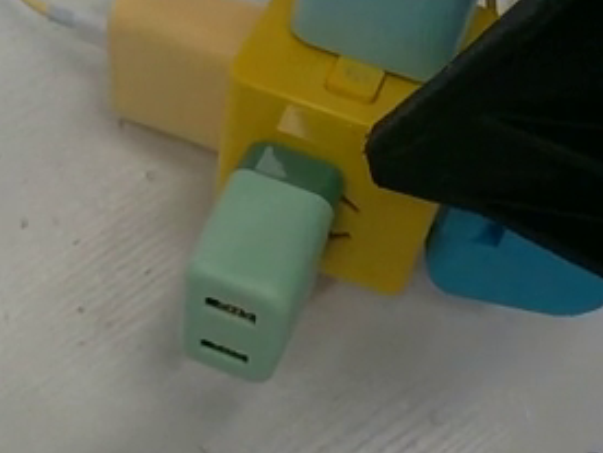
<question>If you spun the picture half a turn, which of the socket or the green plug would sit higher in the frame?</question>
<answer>The green plug</answer>
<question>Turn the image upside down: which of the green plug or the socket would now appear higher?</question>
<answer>The green plug</answer>
